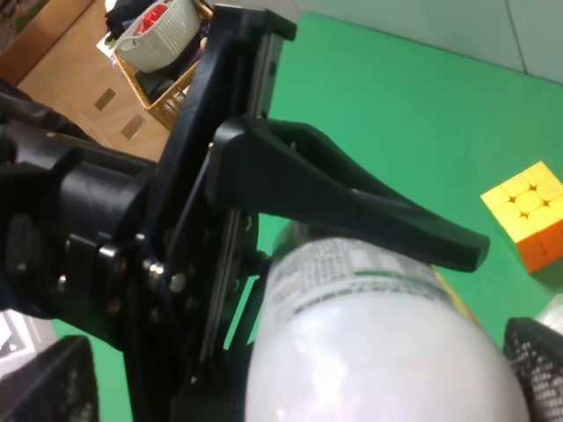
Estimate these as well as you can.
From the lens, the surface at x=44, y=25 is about 263.1 cm away.
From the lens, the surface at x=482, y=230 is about 46.8 cm away.
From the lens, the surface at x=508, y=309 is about 42.5 cm away.
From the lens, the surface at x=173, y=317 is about 16.2 cm away.
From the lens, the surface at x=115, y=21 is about 134.5 cm away.
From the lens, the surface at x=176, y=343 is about 16.9 cm away.
